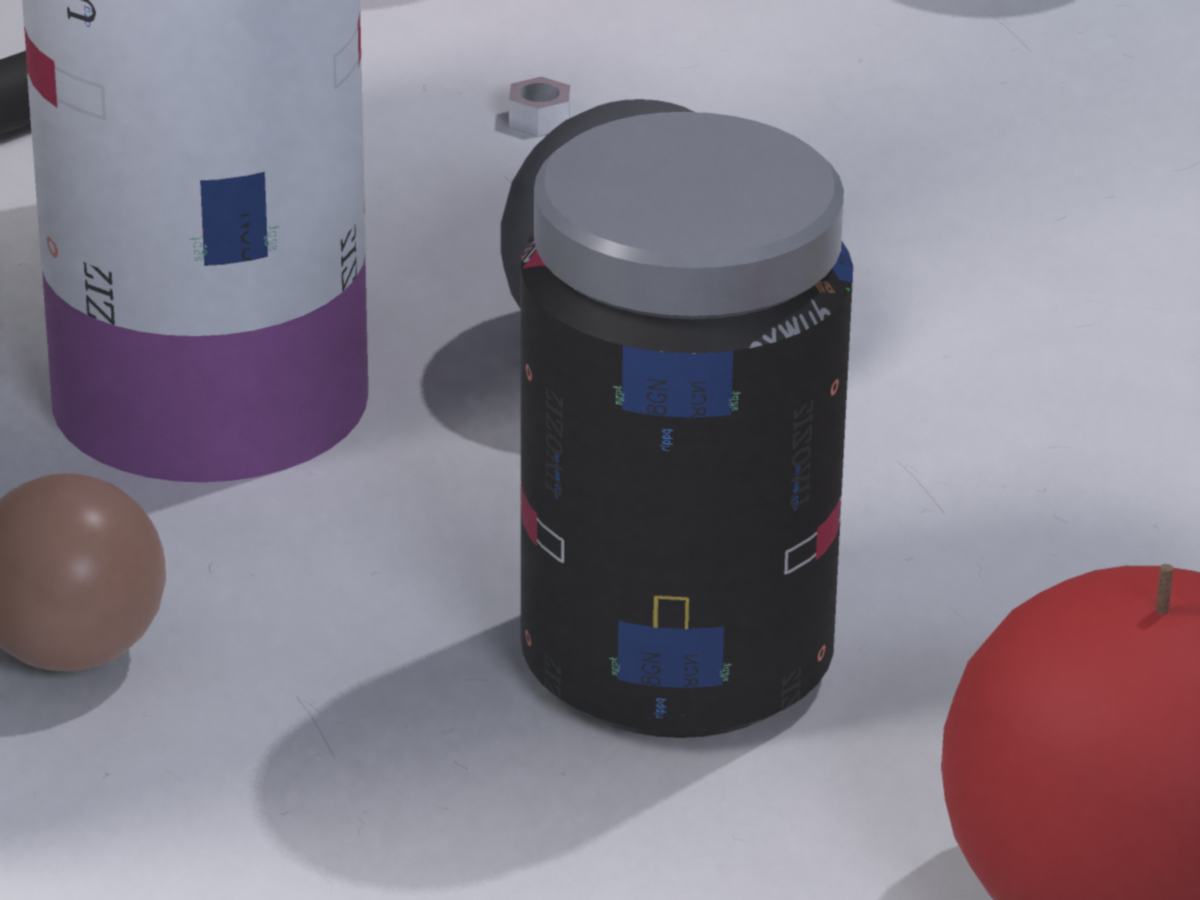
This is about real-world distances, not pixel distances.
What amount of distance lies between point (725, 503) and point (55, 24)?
192 millimetres

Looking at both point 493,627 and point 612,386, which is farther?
point 493,627

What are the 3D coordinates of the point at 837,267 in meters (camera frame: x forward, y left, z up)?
(0.849, -0.049, 0.037)

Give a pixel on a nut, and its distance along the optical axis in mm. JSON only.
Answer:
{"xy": [538, 105], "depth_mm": 1106}

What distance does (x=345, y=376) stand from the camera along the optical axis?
97.5 centimetres

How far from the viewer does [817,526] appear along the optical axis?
2.843 ft

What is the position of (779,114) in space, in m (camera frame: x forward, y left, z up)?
(1.121, -0.048, 0.091)

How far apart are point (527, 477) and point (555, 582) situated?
23 mm

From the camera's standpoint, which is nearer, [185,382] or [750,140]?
[750,140]

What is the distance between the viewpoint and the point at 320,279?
95.2 cm

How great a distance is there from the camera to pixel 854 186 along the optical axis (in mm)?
1088

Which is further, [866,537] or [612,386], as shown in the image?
[866,537]

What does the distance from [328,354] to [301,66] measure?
78 mm

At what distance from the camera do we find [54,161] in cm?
93.7

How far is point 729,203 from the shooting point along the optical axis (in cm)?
83.6

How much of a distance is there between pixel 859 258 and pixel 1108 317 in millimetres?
67

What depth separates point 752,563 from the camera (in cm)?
85.8

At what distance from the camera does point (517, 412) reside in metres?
0.99

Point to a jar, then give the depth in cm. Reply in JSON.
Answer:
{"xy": [682, 422], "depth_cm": 83.5}
